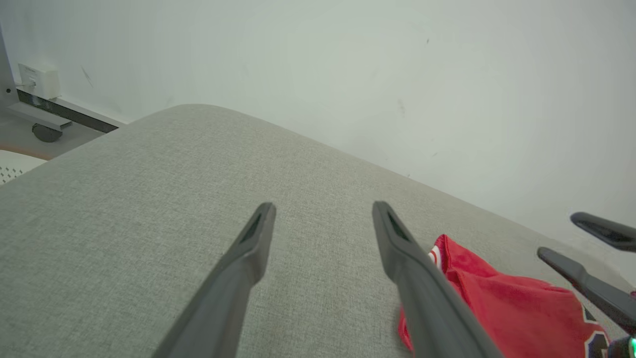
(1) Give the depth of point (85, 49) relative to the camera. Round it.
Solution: Around 66 centimetres.
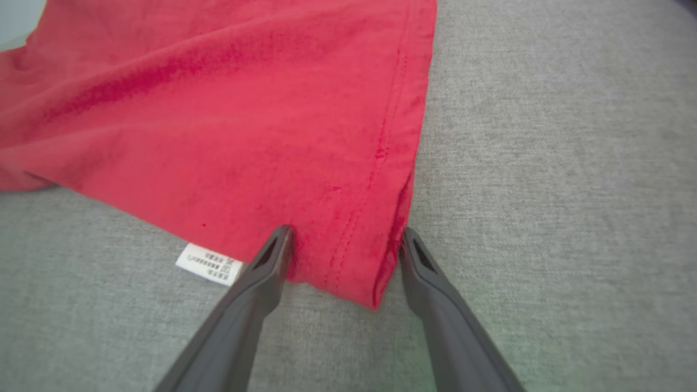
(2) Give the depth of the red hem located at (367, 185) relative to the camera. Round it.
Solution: Around 11 centimetres.
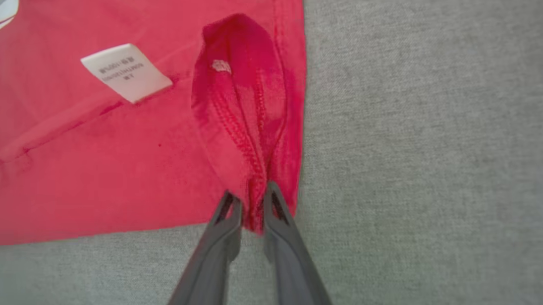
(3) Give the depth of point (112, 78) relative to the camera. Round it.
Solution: Around 12 centimetres.
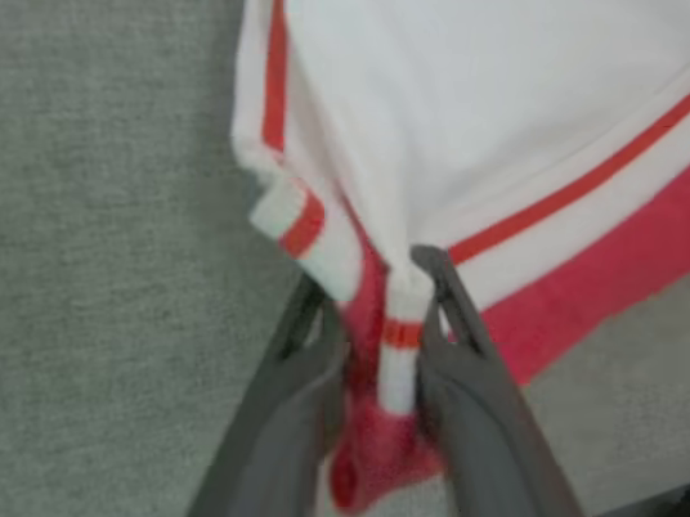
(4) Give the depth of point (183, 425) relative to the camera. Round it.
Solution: Around 13 centimetres.
